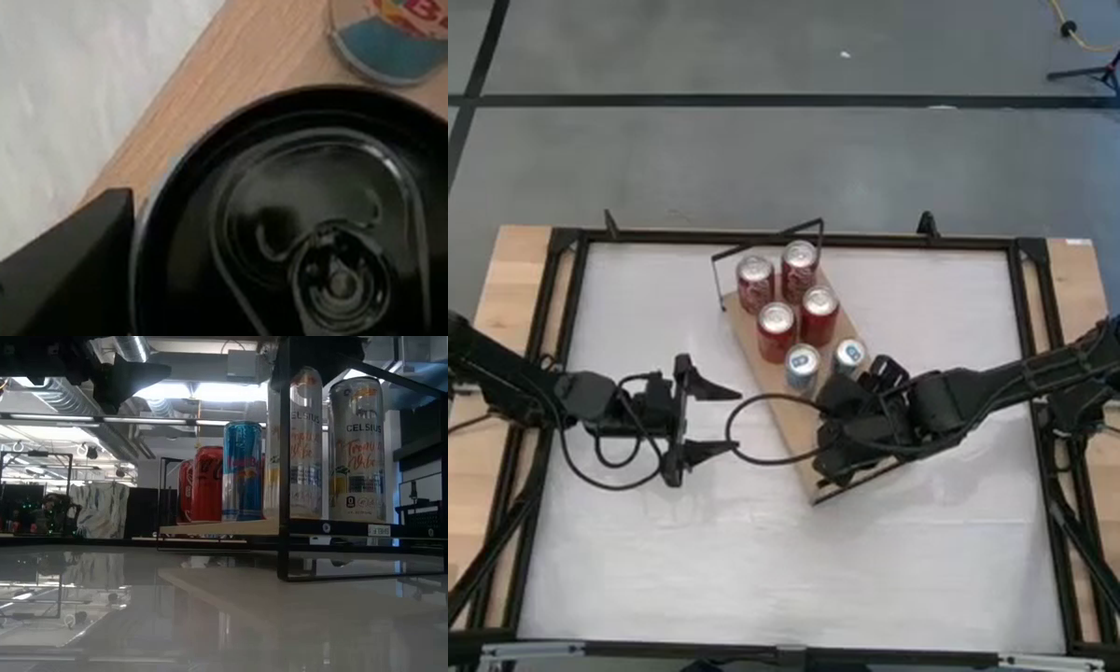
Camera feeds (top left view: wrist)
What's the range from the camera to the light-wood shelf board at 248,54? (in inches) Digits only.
9.8
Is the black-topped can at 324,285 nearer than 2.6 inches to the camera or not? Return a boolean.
False
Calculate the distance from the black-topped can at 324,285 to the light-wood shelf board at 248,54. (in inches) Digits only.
6.7
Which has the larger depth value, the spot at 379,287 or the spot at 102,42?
spot at 102,42
